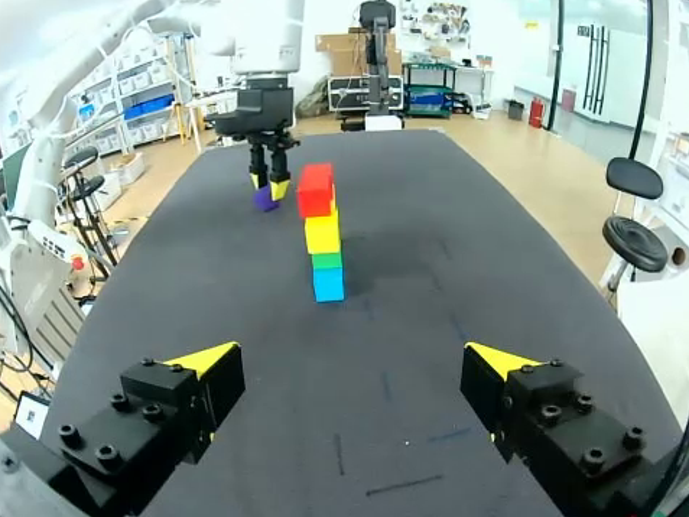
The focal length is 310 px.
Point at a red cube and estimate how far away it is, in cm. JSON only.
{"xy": [317, 179], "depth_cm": 28.9}
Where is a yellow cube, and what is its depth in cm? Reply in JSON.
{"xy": [322, 237], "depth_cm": 28.5}
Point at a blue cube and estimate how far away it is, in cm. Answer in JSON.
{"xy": [330, 279], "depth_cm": 30.9}
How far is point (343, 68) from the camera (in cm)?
350.3
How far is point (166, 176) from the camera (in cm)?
258.5
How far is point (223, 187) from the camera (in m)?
0.561
